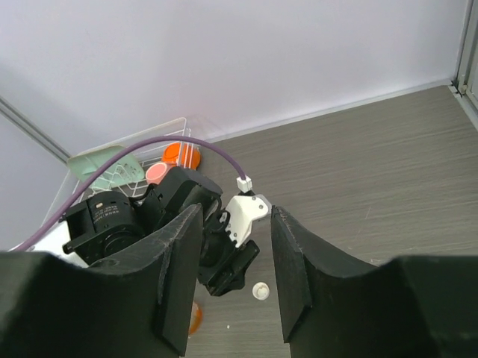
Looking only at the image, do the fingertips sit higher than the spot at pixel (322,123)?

No.

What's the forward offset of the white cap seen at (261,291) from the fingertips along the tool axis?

Still 10.8 cm.

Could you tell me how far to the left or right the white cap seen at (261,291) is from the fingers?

4.3 cm to the right or so.

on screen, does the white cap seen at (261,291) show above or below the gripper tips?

The white cap seen at (261,291) appears below the gripper tips in the picture.

